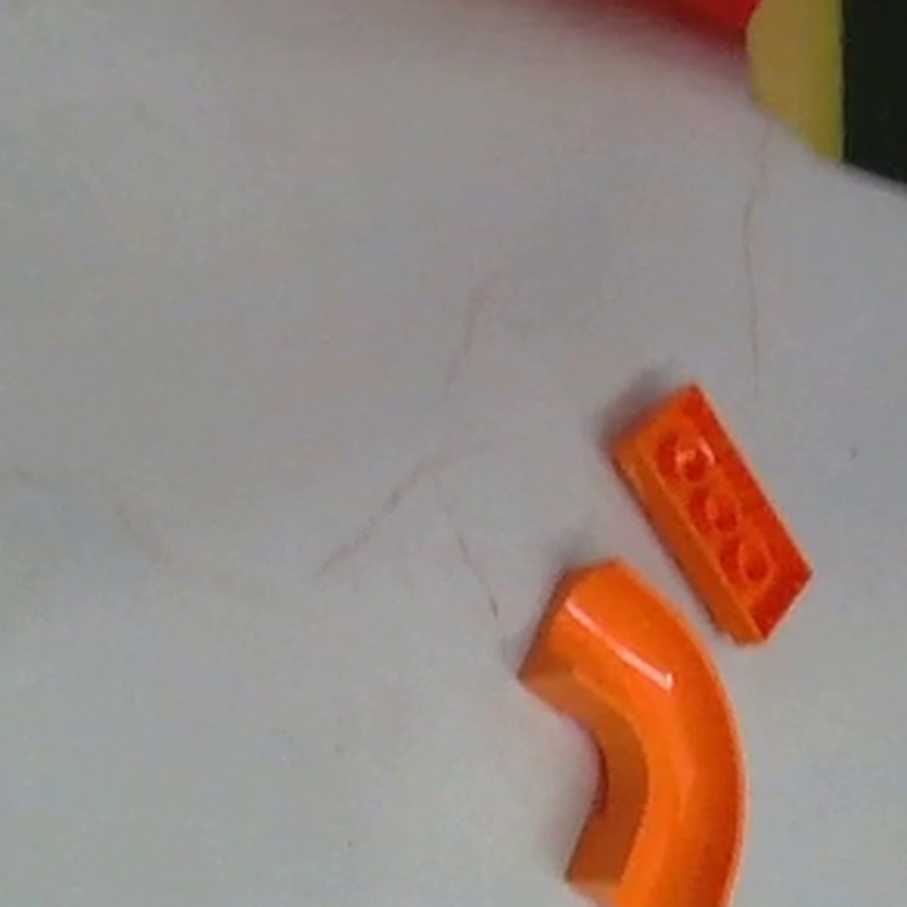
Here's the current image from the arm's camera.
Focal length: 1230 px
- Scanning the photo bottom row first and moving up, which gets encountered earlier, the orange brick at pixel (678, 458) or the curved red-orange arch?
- the curved red-orange arch
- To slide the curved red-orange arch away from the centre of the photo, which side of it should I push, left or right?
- left
